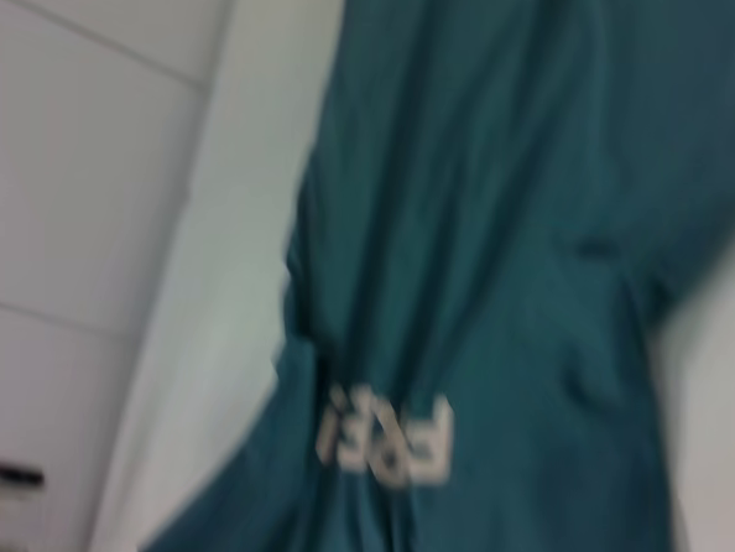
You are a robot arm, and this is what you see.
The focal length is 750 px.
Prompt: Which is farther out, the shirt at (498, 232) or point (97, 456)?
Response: point (97, 456)

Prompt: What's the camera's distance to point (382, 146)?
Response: approx. 600 millimetres

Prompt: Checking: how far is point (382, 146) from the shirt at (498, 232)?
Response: approx. 185 millimetres

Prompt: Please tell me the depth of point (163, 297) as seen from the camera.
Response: approx. 976 millimetres

